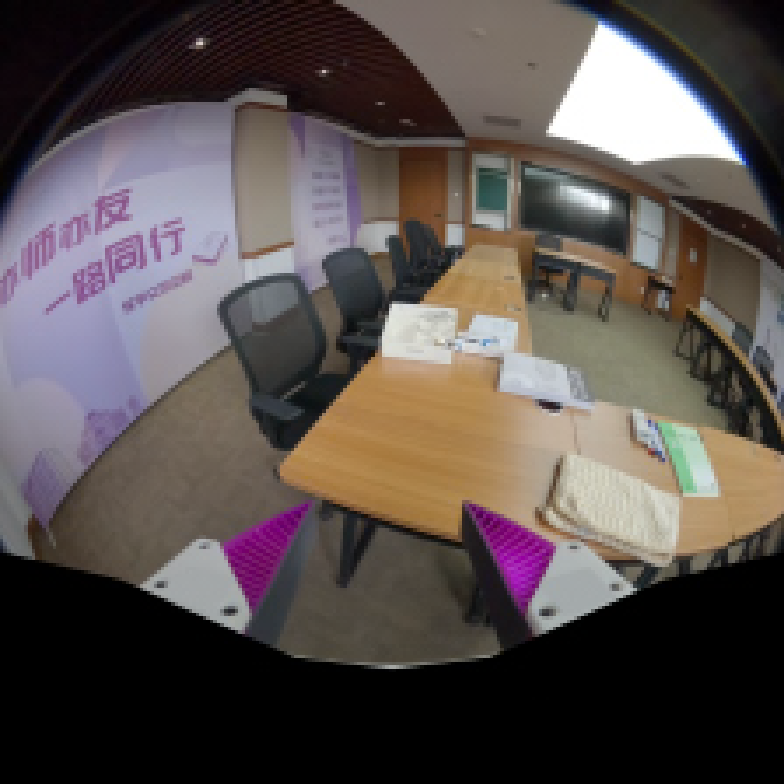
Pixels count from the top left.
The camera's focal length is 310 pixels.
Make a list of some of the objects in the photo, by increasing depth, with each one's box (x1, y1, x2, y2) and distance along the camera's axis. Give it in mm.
- white book: [497, 354, 595, 410]; 811 mm
- white box: [382, 304, 458, 364]; 939 mm
- white book: [469, 315, 518, 354]; 1110 mm
- black mesh office chair: [217, 273, 350, 452]; 1176 mm
- black mesh office chair: [322, 248, 385, 371]; 1742 mm
- black mesh office chair: [385, 234, 427, 304]; 2227 mm
- black mesh office chair: [402, 220, 444, 280]; 2703 mm
- purple white banner: [290, 116, 360, 290]; 3264 mm
- black mesh office chair: [424, 224, 462, 266]; 3315 mm
- black mesh office chair: [532, 234, 564, 294]; 4149 mm
- large black display screen: [522, 164, 630, 256]; 4246 mm
- wooden door: [399, 147, 448, 245]; 4849 mm

